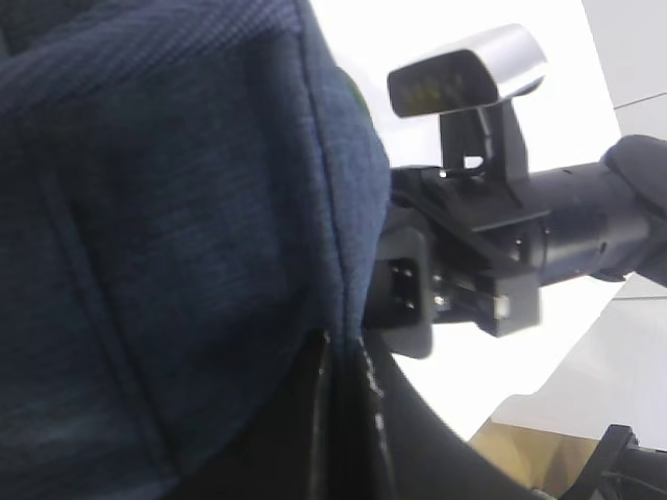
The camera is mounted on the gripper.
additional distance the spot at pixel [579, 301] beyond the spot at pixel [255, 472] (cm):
52.5
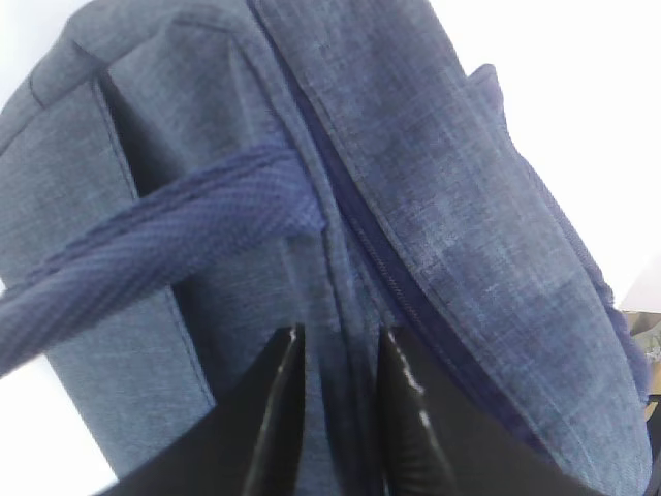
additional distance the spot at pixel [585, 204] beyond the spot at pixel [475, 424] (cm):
39.5
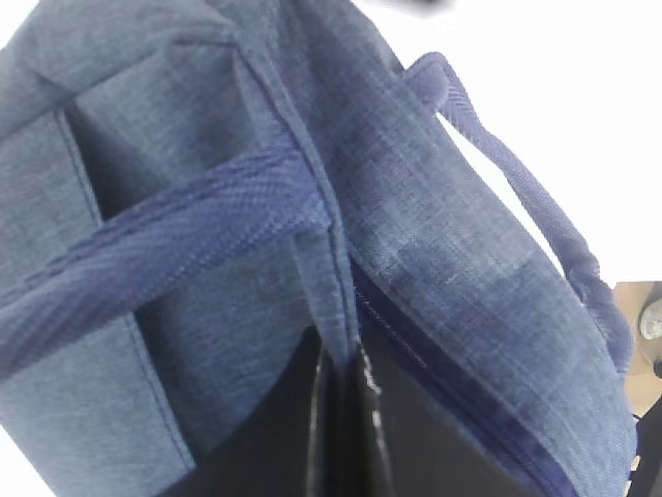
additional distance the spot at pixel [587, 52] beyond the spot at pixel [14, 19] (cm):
21.8
